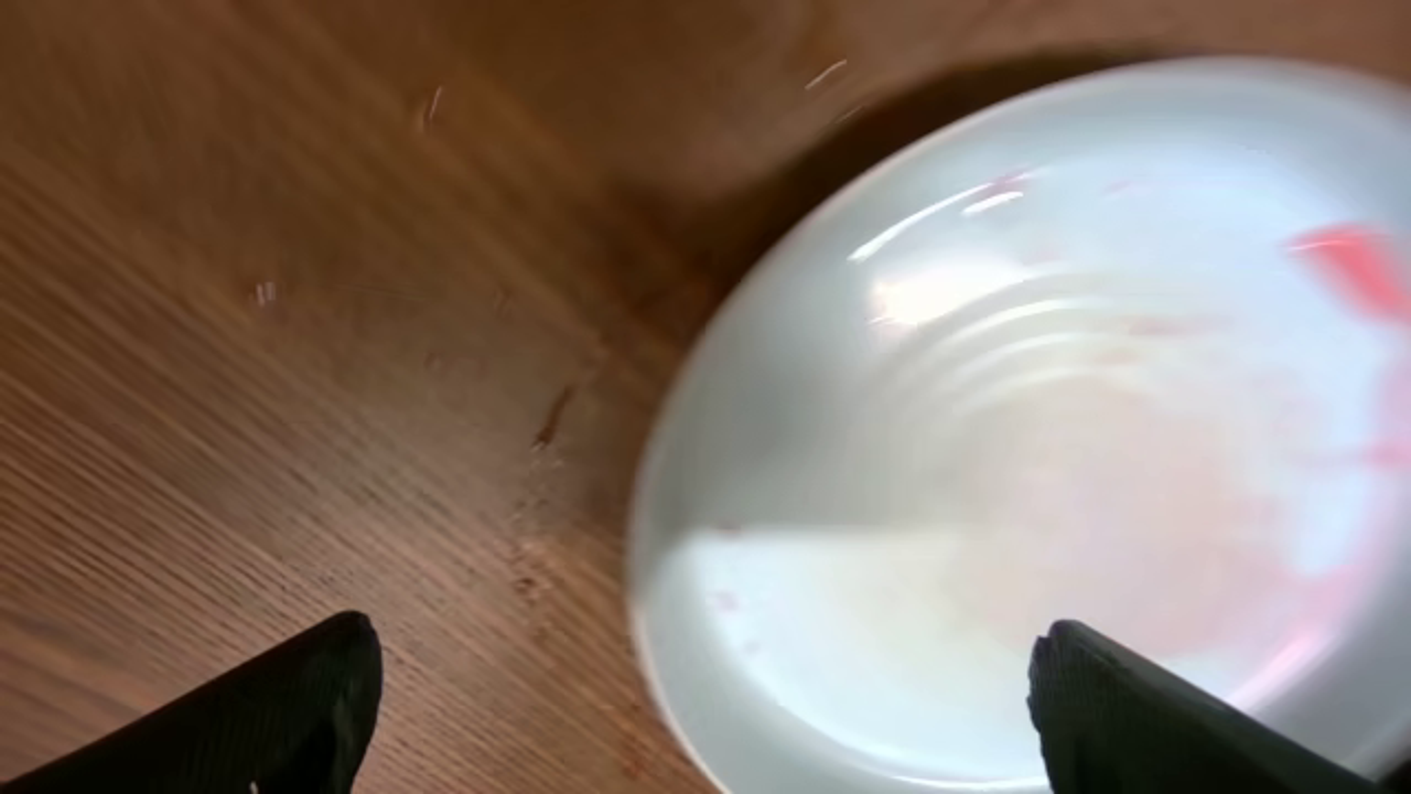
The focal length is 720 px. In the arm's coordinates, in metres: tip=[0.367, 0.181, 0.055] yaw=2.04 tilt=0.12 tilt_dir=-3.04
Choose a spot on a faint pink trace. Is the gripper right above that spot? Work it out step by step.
Faint pink trace: at (1345, 252)
Where the gripper would land: (693, 466)
Gap right in the picture ≈ 0.128 m
Gap up in the picture ≈ 0.046 m
Picture right, in the arm's axes = (cos(yaw), sin(yaw)) = (cos(2.04), sin(2.04)) = (-0.452, 0.892)
Picture up, in the arm's axes = (-sin(yaw), cos(yaw)) = (-0.892, -0.452)
Move = gap right × picture right + gap up × picture up = 0.128 × (-0.452, 0.892) + 0.046 × (-0.892, -0.452) = (-0.099, 0.093) m
Target = tip + move = (0.367, 0.181) + (-0.099, 0.093) = (0.268, 0.274) m
Distance to move = √((-0.099)² + 0.093²) = 0.136 m
Lined up (within 0.02 m)? 0.136 ≥ 0.02, so no
